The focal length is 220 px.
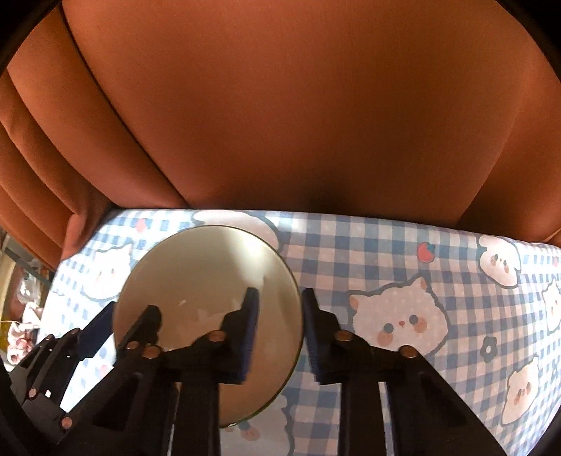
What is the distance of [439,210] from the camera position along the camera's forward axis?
187 mm

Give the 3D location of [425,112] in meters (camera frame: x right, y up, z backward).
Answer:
(0.103, 0.090, -0.105)

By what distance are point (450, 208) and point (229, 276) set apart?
0.232 metres

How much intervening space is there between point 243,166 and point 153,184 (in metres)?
0.115

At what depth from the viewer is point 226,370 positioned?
0.202ft

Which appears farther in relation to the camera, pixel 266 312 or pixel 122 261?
pixel 122 261

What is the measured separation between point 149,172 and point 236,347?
20.6 centimetres

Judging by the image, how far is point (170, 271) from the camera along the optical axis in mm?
143

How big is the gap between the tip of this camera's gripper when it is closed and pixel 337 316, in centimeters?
6.6

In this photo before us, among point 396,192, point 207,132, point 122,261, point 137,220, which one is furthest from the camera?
point 137,220

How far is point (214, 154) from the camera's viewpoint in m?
0.173

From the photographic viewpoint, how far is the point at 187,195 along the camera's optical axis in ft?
0.766

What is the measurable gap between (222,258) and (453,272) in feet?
0.735

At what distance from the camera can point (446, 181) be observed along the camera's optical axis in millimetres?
153

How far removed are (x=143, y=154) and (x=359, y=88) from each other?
0.657ft

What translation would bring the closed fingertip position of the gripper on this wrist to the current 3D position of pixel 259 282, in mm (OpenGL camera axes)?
(-13, 9, -9)

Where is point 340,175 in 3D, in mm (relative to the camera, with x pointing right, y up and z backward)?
(55, 57, -179)

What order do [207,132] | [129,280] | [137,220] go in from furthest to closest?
[137,220], [207,132], [129,280]

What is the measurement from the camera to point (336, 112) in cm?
12.6

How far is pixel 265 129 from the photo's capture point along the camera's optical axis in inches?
5.77

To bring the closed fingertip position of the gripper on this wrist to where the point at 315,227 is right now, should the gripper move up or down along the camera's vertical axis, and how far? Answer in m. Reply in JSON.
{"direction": "up", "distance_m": 0.050}

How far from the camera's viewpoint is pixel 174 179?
209mm

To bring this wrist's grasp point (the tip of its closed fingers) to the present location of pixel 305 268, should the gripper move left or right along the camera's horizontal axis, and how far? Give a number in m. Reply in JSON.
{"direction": "right", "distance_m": 0.023}

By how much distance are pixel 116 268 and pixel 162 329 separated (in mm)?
145

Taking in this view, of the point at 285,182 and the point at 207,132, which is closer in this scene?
the point at 207,132

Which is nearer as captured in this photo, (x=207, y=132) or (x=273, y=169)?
(x=207, y=132)

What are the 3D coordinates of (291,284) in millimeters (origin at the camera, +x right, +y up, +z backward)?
(7, -23, -114)
